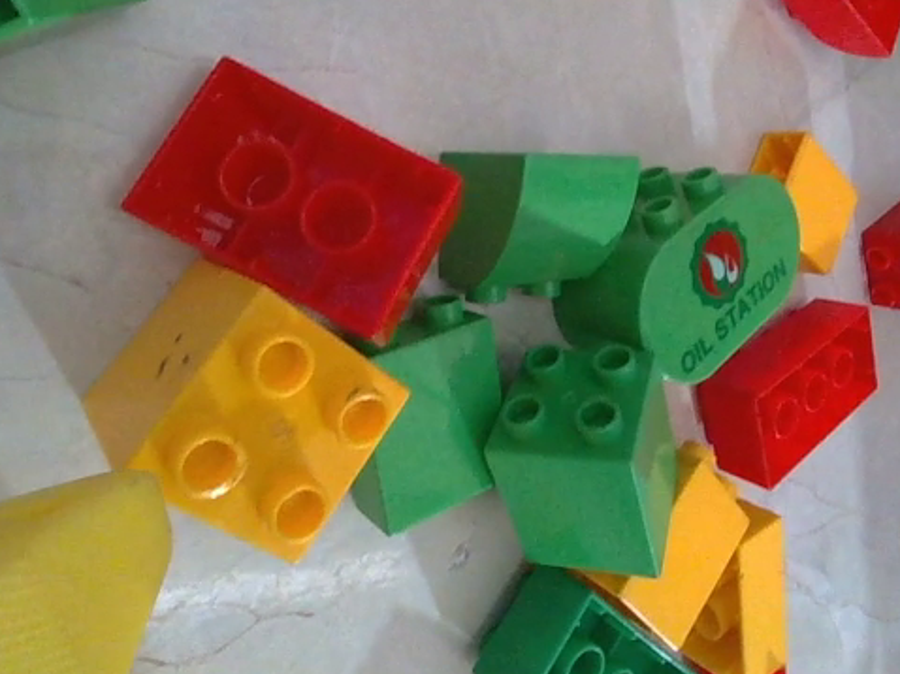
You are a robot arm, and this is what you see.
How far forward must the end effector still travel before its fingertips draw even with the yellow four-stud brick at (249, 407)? about 1.6cm
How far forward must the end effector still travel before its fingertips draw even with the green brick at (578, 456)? about 4.2cm
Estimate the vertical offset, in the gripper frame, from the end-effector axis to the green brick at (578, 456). 3.0cm down
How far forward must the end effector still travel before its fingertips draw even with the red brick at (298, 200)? about 4.8cm
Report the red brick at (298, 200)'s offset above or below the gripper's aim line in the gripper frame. 2.1cm up
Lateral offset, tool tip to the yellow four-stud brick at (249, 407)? 4.1cm to the left
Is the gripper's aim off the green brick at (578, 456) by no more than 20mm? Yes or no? no
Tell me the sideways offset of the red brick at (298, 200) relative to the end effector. 4.0cm to the left
